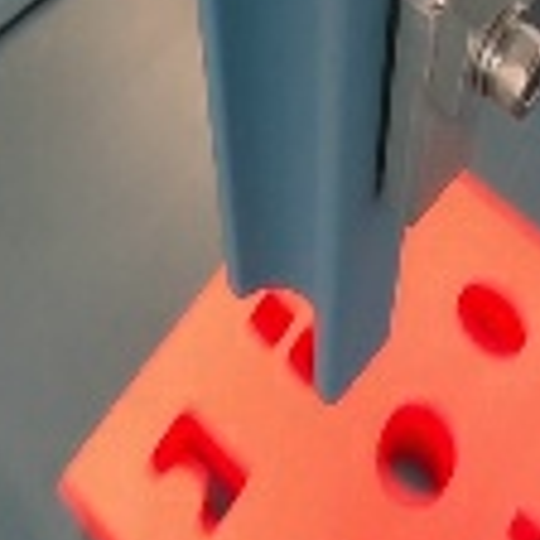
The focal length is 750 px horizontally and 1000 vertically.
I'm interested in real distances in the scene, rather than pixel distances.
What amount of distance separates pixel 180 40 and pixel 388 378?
0.256m

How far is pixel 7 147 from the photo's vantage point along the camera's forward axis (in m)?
0.492

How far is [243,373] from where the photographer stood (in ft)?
1.212

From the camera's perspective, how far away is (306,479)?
34.8cm

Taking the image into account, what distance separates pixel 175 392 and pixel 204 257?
0.336 feet

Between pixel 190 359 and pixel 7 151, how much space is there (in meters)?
0.197

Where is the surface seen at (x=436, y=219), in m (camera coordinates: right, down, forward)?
(0.090, -0.021, 0.403)

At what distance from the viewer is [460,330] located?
1.237 feet

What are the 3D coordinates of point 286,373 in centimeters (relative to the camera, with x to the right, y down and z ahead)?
(0.9, 3.8, 36.9)

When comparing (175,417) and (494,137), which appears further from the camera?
(494,137)

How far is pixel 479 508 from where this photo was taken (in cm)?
34.0

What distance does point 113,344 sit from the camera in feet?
1.423

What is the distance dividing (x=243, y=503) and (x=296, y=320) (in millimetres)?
75

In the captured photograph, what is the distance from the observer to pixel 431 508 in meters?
0.341

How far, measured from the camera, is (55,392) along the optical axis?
423 millimetres

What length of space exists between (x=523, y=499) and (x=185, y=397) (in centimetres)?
16.1

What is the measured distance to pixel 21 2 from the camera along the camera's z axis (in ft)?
1.750

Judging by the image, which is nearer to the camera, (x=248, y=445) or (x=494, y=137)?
(x=248, y=445)

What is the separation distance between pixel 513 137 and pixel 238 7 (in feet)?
1.295

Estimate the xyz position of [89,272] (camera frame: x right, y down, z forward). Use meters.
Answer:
(-0.107, 0.001, 0.453)
